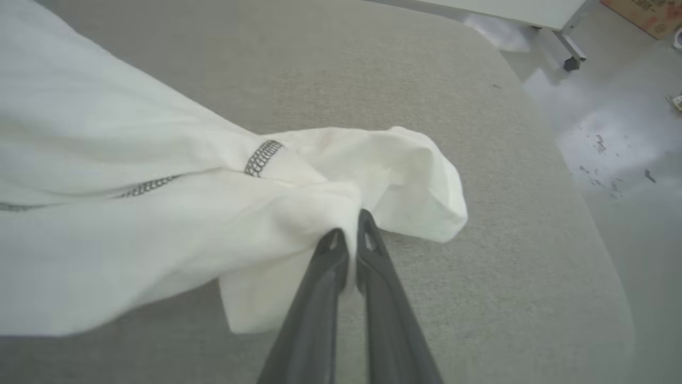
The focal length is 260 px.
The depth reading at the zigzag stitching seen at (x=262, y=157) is 14 cm.
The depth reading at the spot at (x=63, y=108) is 13 cm.
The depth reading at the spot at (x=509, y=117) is 30 cm.
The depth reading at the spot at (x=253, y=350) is 15 cm.
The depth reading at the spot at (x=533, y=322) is 20 cm.
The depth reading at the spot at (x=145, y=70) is 21 cm.
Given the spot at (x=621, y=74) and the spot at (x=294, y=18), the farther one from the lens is the spot at (x=621, y=74).
